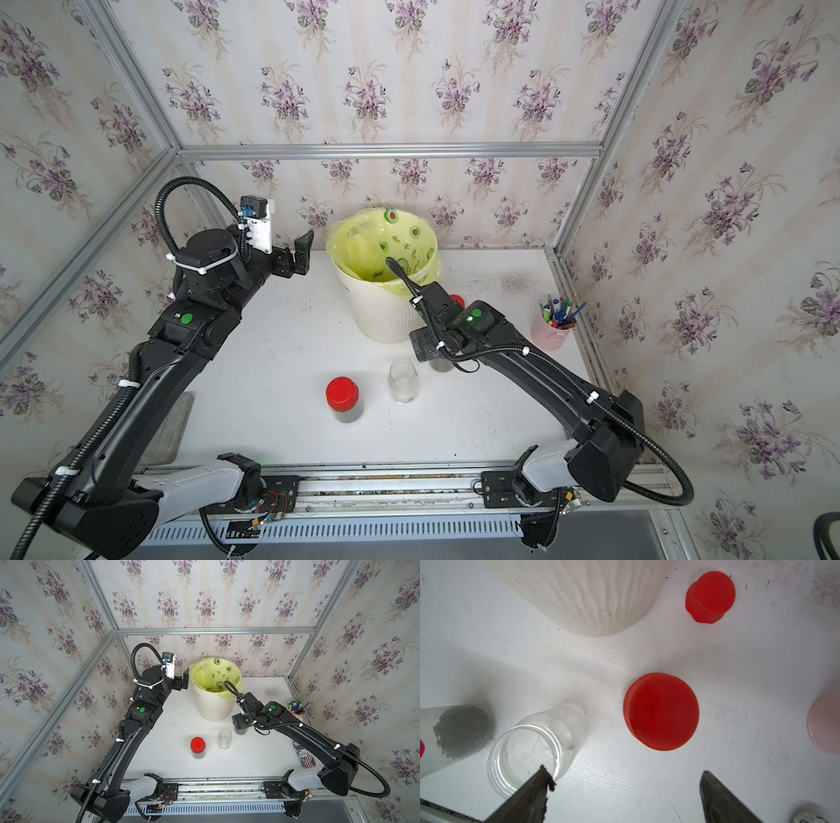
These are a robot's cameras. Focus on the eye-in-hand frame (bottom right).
### Which object, the loose red cap @ x=710, y=597 or the surface at x=513, y=755, has more distance to the camera?
Farther: the loose red cap @ x=710, y=597

### Would you say the surface at x=619, y=640 sits under 20 centimeters away from the camera?
nope

### Verify: the surface at x=747, y=653 has smaller depth from the camera than the surface at x=632, y=576.
nope

### What's the distance from my viewpoint to the surface at x=466, y=601? No need to be exact.
Looks like 26 centimeters.

### Where along the depth axis is the surface at x=667, y=804, counting from the camera? No need to be exact.
Close to 29 centimeters.

### At what distance from the camera does the surface at x=734, y=766 appear? No need to be exact.
Approximately 30 centimeters.

### Could you tell me how far apart the loose red cap @ x=710, y=597 and the surface at x=667, y=804 really are? No need to be exact.
approx 31 centimeters

